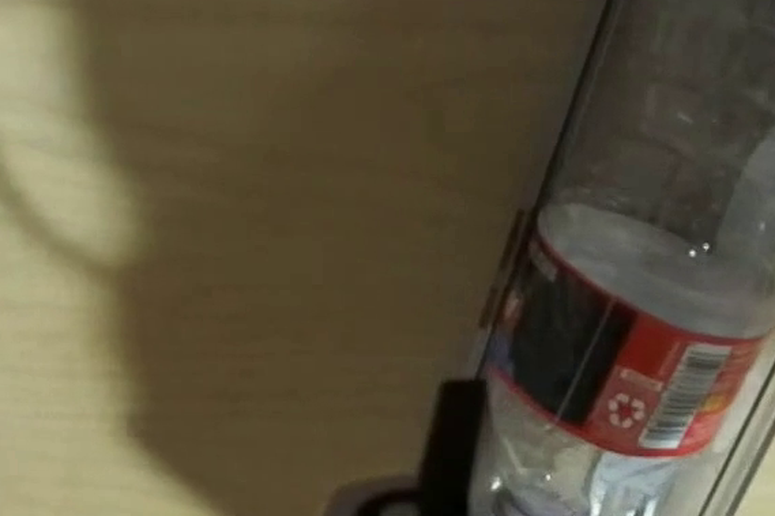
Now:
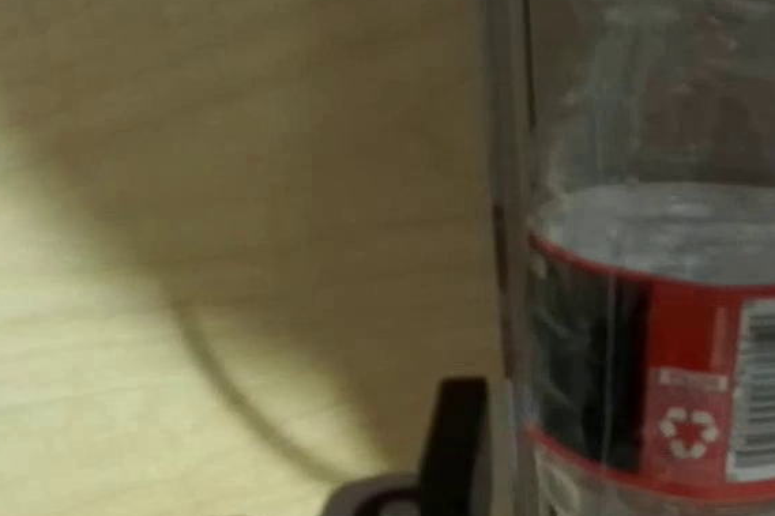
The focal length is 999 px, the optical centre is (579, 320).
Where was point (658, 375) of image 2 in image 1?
[620, 371]
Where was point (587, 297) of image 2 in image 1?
[586, 307]
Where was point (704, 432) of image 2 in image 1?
[635, 413]
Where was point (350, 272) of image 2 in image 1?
[318, 190]
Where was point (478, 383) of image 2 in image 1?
on the gripper
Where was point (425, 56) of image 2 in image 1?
[447, 51]
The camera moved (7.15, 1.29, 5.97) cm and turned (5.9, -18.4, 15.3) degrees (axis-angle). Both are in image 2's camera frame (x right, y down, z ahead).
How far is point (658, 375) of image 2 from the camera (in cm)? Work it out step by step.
In image 1: (620, 371)
Lens distortion: small
Corrected for the turn = (620, 371) rotated by (-5.9, 18.4, -15.3) degrees = (984, 423)
Disparity in x = 984 - 658 = 326 px
Pixels from centre = 984 - 579 = 405 px
Depth = (focal length * move right - pixels from centre * move ahead) / disparity = (999 * 7.15 - 405 * 5.97) / 326 = (7142.85 - 2417.85) / 326 = 4725 / 326 = 14.5 cm
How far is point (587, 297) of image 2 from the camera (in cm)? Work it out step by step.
In image 1: (586, 307)
Lens distortion: small
Corrected for the turn = (586, 307) rotated by (-5.9, 18.4, -15.3) degrees = (926, 366)
Disparity in x = 926 - 587 = 339 px
Pixels from centre = 926 - 579 = 347 px
Depth = (focal length * move right - pixels from centre * move ahead) / disparity = (999 * 7.15 - 347 * 5.97) / 339 = (7142.85 - 2071.59) / 339 = 5071.26 / 339 = 15.0 cm
